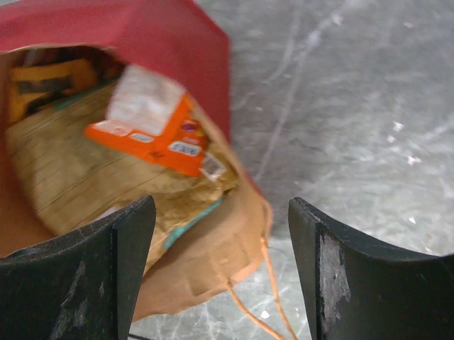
fingertip plane to the orange packet seen at x=152, y=127 ... 5.0 inches
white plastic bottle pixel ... not in frame
